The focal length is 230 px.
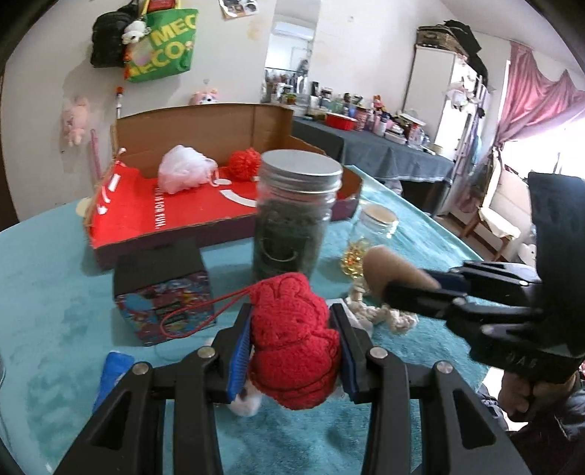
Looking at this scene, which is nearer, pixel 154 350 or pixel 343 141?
pixel 154 350

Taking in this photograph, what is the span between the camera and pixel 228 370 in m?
0.07

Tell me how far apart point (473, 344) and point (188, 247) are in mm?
187

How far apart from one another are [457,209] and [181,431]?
9.645 feet

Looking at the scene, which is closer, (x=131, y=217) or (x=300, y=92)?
(x=131, y=217)

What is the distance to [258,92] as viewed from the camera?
115.6 cm

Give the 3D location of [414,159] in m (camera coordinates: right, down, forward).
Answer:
(0.679, -0.449, 1.098)

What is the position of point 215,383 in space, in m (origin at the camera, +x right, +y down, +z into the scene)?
(-0.027, 0.049, 0.063)

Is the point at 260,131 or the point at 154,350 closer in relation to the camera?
the point at 154,350

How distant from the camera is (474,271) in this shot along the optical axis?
13.1 centimetres

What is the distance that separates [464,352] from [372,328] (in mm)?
118

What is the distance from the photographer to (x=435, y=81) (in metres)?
1.29

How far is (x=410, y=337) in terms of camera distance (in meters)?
0.19

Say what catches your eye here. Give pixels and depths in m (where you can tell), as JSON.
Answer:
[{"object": "red plush toy", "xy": [293, 339], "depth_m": 0.085}, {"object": "teal table", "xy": [60, 291]}]

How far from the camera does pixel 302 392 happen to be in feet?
0.25

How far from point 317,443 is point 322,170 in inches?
7.20

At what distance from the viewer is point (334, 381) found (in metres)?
0.08

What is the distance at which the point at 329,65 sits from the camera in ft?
3.98
